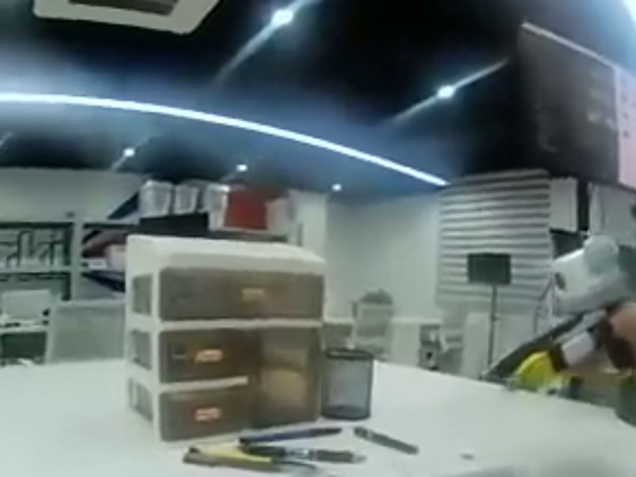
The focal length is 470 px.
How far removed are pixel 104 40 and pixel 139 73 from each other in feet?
1.75

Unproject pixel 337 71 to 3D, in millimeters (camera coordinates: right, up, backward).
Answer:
(169, 1319, -3457)

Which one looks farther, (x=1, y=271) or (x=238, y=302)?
(x=1, y=271)

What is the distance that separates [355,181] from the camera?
619.5 centimetres

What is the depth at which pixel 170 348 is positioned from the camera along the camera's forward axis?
1.597 feet

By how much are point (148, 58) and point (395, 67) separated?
1781 mm

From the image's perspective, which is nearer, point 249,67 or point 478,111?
point 249,67

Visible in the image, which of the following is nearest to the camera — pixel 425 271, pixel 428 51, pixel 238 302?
pixel 238 302

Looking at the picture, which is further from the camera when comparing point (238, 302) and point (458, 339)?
point (458, 339)

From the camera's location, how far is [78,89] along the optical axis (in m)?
3.35

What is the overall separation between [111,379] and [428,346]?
3.88m

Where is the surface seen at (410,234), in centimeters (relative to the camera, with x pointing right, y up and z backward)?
(109.0, 8.0, -547.4)

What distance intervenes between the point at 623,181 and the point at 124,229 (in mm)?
5074

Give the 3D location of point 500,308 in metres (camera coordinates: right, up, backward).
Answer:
(1.911, -0.643, -4.560)

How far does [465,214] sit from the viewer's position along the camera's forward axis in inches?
198.75

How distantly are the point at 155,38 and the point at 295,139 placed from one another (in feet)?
7.31

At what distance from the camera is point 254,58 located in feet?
10.67

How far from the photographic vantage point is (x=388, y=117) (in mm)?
4225

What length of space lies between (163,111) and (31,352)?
2.26 meters

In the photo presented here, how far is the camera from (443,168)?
17.163 feet

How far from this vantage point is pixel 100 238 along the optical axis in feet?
16.02

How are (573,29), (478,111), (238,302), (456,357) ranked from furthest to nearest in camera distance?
(456,357), (478,111), (573,29), (238,302)

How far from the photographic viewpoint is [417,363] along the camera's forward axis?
4286 millimetres
